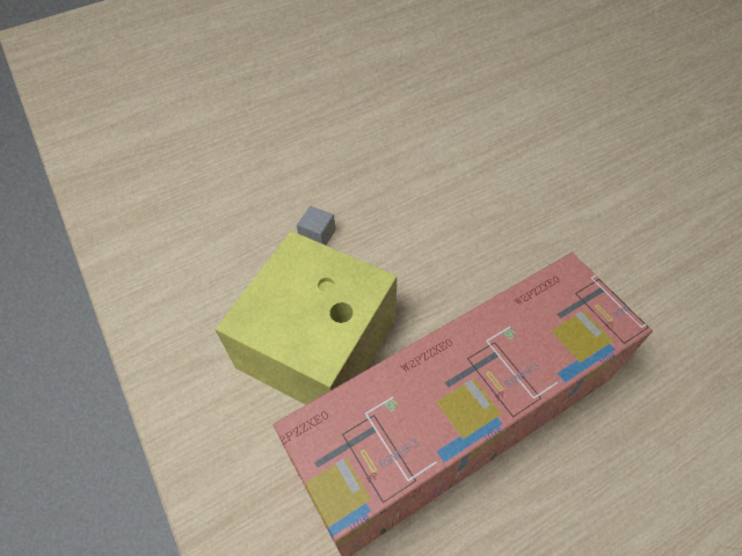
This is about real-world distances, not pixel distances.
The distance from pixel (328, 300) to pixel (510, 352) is 13.1 cm.
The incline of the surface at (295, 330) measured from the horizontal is 0 degrees.
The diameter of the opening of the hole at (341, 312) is 1.7 cm.
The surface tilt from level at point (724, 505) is 0 degrees.
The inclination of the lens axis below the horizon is 57 degrees.
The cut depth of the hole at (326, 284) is 0.5 cm.
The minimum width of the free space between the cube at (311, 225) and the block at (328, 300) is 3.4 cm.
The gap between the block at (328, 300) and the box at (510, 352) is 0.8 cm.
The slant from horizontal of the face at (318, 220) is 0 degrees.
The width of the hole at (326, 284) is 1.2 cm.
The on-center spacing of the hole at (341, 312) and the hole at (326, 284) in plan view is 2.6 cm.
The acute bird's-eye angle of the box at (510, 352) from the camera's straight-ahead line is 60 degrees.
